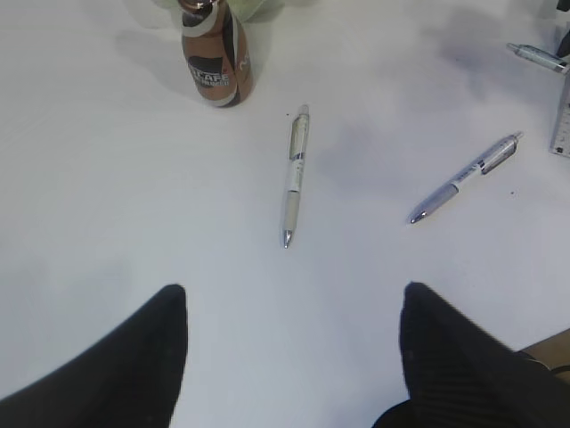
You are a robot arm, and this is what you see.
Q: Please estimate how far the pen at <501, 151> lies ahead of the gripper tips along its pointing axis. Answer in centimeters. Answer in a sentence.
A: Moving straight along its axis, the tool tip reaches the level of the pen at <501, 151> after 31.6 cm.
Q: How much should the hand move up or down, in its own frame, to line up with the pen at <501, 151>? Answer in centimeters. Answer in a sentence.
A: For the arm to point straight at the pen at <501, 151>, its up/down shift in the gripper frame is 3.7 cm down.
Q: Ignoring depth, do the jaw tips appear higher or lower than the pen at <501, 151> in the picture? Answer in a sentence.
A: In the picture, the jaw tips appear lower than the pen at <501, 151>.
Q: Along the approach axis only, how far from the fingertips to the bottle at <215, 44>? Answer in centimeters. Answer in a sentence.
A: The approach-axis offset between the TCP and the bottle at <215, 44> is 27.8 cm.
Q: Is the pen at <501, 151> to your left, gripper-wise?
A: No.
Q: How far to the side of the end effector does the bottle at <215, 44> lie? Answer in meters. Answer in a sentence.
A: The left-right offset of the bottle at <215, 44> with respect to the end effector is 0.061 m left.
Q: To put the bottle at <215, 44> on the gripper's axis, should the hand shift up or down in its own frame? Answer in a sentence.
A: To aim directly at the bottle at <215, 44>, the end effector must shift, in its own frame, up.
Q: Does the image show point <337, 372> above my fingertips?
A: No.
